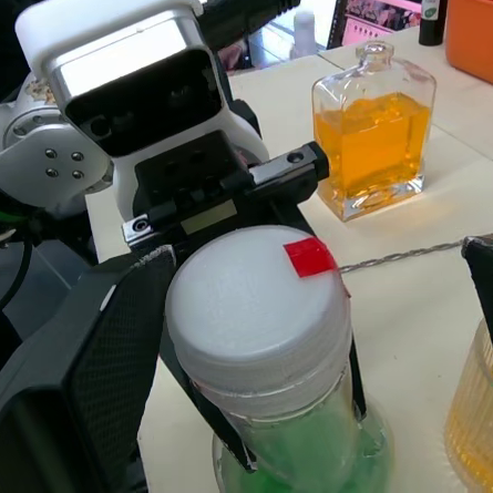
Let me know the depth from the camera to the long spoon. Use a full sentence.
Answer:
The range from the camera to the long spoon is 14.0 inches.
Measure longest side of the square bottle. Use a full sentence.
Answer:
End to end, the square bottle spans about 5.6 inches.
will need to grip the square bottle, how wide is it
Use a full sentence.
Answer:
The real width of the square bottle is roughly 3.9 inches.
